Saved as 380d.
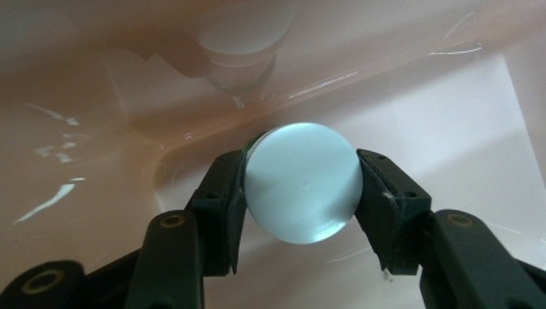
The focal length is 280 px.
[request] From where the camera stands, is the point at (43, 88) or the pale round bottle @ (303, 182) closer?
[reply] pale round bottle @ (303, 182)
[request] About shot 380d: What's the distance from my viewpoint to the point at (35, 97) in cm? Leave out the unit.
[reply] 13.1
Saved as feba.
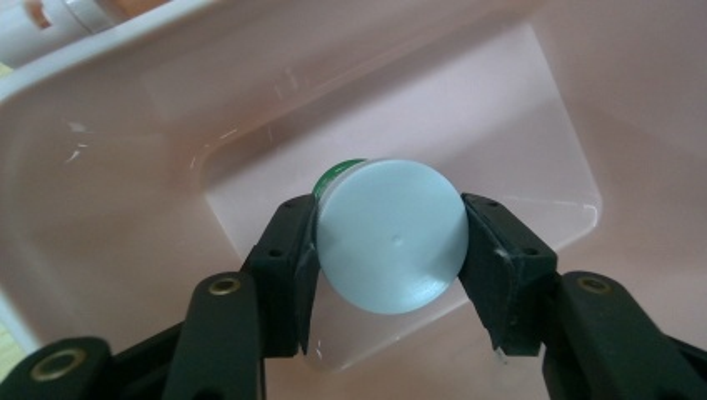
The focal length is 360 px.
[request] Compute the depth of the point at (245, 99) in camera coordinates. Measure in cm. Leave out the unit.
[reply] 16.9
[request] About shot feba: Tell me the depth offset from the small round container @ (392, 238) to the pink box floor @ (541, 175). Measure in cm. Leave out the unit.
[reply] 11.9
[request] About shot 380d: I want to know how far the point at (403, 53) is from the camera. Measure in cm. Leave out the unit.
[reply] 14.8
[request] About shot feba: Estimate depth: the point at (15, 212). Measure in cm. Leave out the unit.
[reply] 7.5
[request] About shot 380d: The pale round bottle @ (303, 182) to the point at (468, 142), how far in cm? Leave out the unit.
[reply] 11.9
